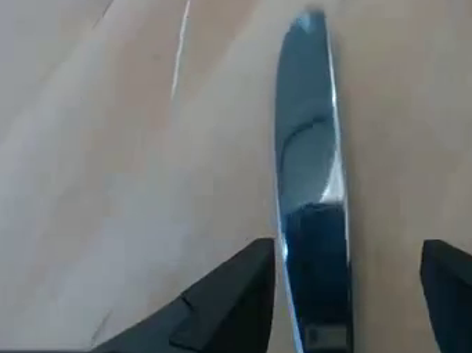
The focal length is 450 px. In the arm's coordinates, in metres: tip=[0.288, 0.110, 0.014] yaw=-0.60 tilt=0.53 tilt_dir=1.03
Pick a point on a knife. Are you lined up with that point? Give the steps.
Knife: pixel (314, 227)
Spot straight below the gripper: (343, 261)
Gap right in the image ≈ -0.008 m
Gap up in the image ≈ 0.009 m
Image right, in the arm's axes = (cos(yaw), sin(yaw)) = (cos(-0.60), sin(-0.60)) = (0.825, -0.565)
Image up, in the arm's axes = (-sin(yaw), cos(yaw)) = (0.565, 0.825)
Move = gap right × image right + gap up × image up = -0.008 × (0.825, -0.565) + 0.009 × (0.565, 0.825) = (-0.002, 0.012) m
Goal = tip + move = (0.288, 0.110) + (-0.002, 0.012) = (0.286, 0.122) m
Distance to move = √((-0.002)² + 0.012²) = 0.012 m
Lined up (within 0.02 m)? 0.012 < 0.02, so yes
